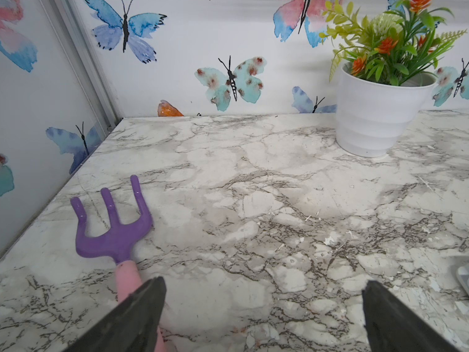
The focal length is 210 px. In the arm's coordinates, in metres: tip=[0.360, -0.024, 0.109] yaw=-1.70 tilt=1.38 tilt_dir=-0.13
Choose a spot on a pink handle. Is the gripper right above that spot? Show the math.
Pink handle: at (128, 280)
Spot straight below the gripper: below the picture
Offset right in the picture ≈ -0.117 m
Offset up in the picture ≈ 0.046 m
Picture right, in the arm's axes = (cos(yaw), sin(yaw)) = (cos(-1.70), sin(-1.70)) = (-0.129, -0.992)
Picture up, in the arm's axes = (-sin(yaw), cos(yaw)) = (0.992, -0.129)
Move = offset right × picture right + offset up × picture up = -0.117 × (-0.129, -0.992) + 0.046 × (0.992, -0.129) = (0.061, 0.110) m
New position = tip + move = (0.360, -0.024) + (0.061, 0.110) = (0.421, 0.086) m
Distance to move = √(0.061² + 0.110²) = 0.126 m
Lined up (within 0.02 m)? 0.126 ≥ 0.02, so no
